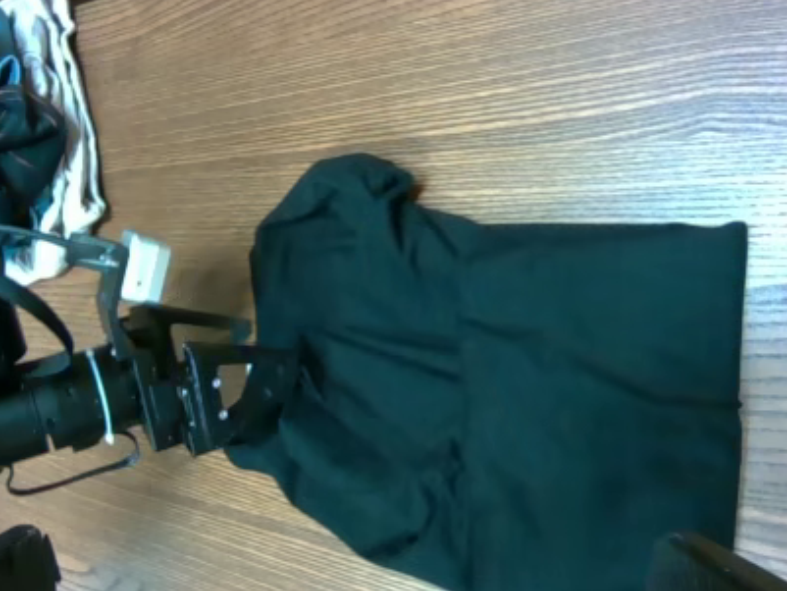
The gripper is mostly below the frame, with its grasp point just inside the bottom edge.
Q1. How far does the hand need to go straight ahead to be even with the black fabric at (505,440)?
A1. 255 mm forward.

Q2. Lateral shift needed to align the end effector with the black fabric at (505,440)?
A2. Maybe 93 mm right.

